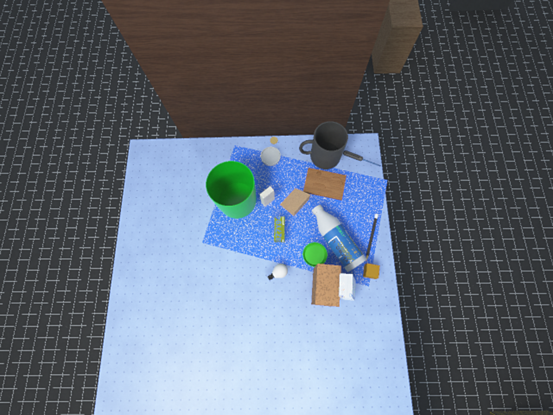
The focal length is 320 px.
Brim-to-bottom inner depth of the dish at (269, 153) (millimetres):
8
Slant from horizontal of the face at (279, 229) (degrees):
0
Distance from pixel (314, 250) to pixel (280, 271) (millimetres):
113
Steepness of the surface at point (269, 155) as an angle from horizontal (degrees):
1
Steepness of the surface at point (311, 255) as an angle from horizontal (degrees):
0
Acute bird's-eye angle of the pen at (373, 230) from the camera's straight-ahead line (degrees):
21
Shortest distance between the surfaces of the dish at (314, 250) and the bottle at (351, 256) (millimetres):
12
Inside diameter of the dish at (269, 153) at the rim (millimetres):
56
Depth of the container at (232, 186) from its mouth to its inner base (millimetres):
132
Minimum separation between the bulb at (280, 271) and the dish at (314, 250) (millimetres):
49
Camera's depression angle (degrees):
73
